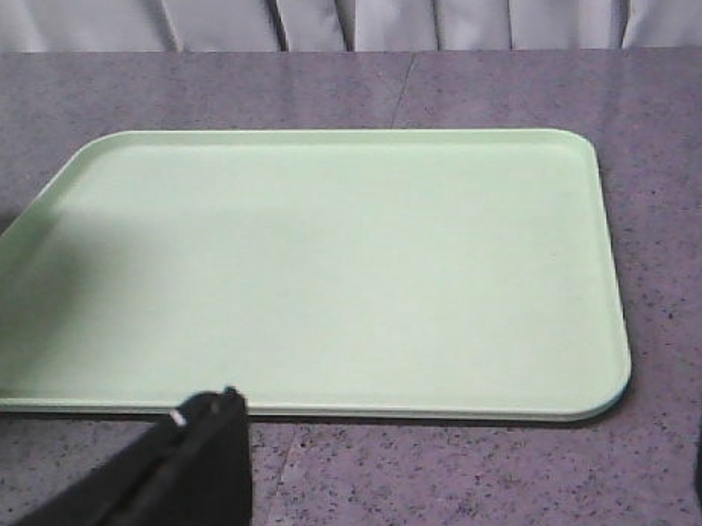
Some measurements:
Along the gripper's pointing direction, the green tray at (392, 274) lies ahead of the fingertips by 30.5cm.
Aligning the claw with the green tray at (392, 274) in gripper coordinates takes 4.1cm to the left and 10.5cm down.
